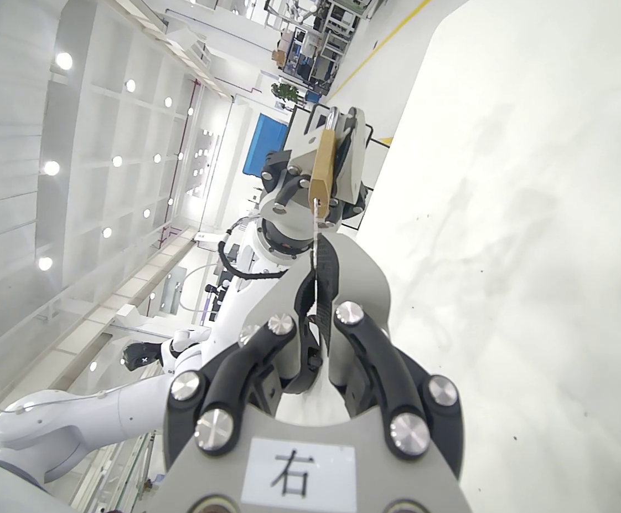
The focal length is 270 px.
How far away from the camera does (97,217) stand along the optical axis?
3.866 meters

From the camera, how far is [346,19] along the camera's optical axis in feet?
13.535

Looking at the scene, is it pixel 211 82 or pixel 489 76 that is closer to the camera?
pixel 489 76

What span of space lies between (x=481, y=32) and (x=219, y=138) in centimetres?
624.3

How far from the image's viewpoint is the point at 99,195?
3.783 metres

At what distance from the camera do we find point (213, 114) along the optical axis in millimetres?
5570

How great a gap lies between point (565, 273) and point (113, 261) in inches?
226.41

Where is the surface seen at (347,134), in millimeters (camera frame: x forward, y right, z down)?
(146, 21, -68)

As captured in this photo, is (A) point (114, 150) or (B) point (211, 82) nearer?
(A) point (114, 150)

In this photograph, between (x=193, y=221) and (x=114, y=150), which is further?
(x=193, y=221)

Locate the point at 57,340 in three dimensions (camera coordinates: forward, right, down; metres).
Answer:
(3.590, -3.804, 1.278)

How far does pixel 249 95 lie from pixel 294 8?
5.903 feet

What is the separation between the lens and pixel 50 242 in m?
3.146

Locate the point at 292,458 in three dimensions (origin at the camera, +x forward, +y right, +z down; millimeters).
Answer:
(52, -3, 41)

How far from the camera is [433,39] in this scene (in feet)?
1.530

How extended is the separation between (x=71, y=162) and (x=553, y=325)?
4.583m

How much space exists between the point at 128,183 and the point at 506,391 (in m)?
5.550

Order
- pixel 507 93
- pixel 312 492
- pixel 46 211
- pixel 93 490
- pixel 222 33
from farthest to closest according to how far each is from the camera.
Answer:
pixel 222 33 → pixel 93 490 → pixel 46 211 → pixel 507 93 → pixel 312 492

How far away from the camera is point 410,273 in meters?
0.373

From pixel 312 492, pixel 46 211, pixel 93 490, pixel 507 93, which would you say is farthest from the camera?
pixel 93 490

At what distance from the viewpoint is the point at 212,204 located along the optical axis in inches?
232.48

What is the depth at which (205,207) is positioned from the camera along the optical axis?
588.7 centimetres

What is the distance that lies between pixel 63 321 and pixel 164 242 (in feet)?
8.476
